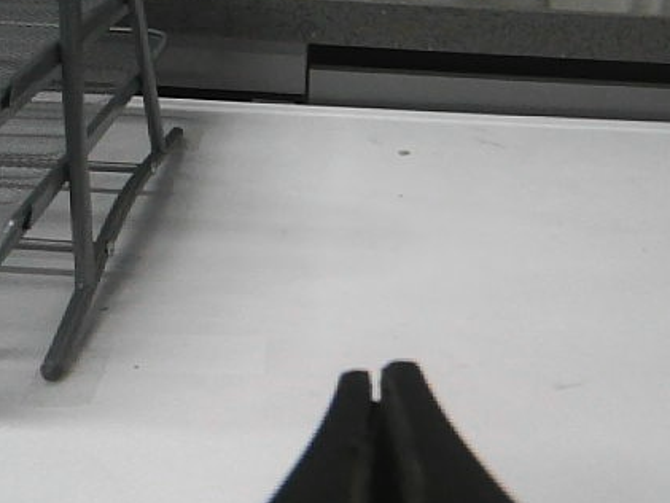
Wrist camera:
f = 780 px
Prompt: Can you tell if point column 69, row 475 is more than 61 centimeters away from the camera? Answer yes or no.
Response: no

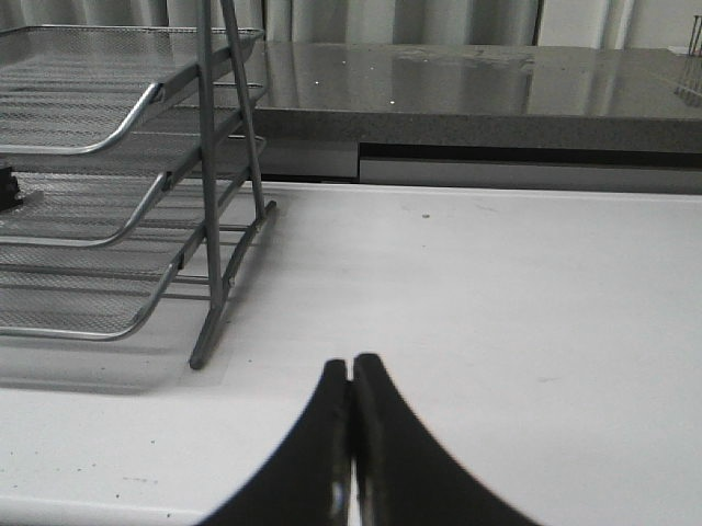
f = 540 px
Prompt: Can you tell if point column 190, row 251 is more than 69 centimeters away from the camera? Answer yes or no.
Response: no

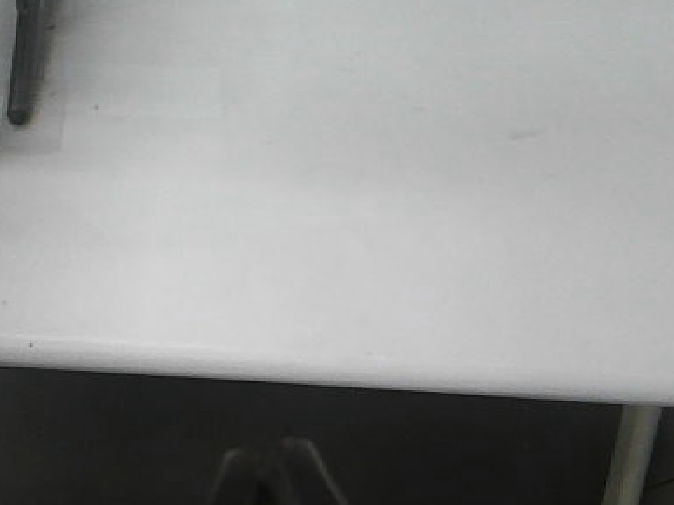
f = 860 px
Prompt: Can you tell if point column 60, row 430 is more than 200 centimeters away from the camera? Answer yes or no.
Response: no

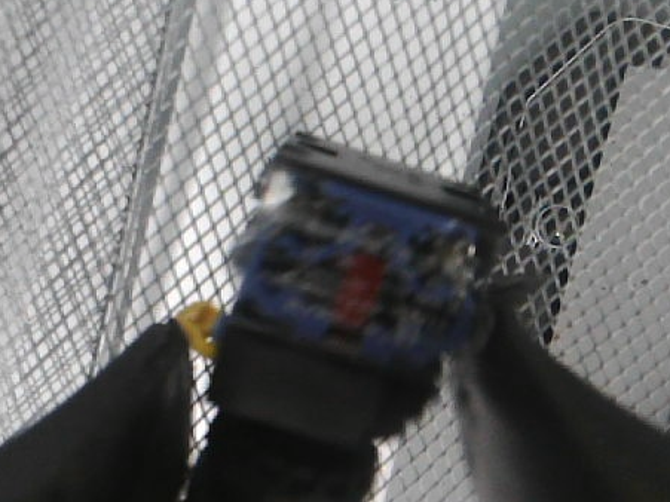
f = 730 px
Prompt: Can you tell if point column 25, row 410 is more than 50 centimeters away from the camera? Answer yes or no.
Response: no

